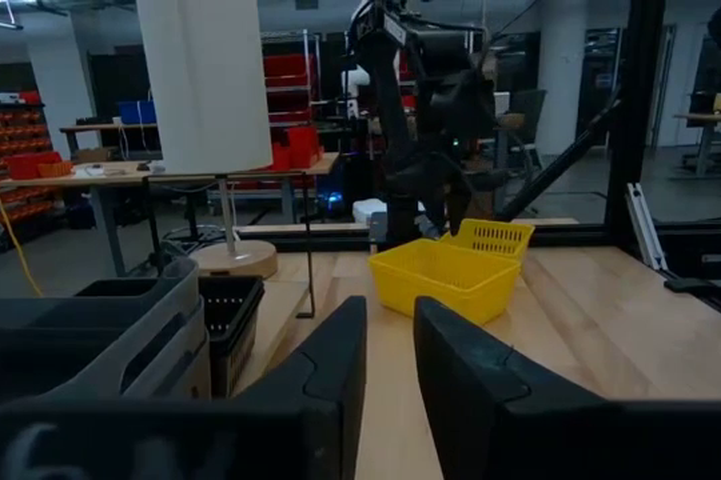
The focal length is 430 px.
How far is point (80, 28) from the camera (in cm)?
452.8
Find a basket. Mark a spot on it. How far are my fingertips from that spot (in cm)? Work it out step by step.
Where the fingertips would meet: pixel (397, 319), depth ≈ 11.0 cm
Basket: pixel (455, 274), depth ≈ 61.7 cm
Ahead = object depth − fingertip depth = 61.7 − 11.0 = 50.7 cm
Right of the fingertips ≈ 13.1 cm
Down from the fingertips ≈ 2.4 cm
Distance = √(ahead² + right² + down²) = √(50.7² + 13.1² + 2.4²) = 52.4 cm
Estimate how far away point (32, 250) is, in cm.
351.9
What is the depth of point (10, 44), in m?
4.450
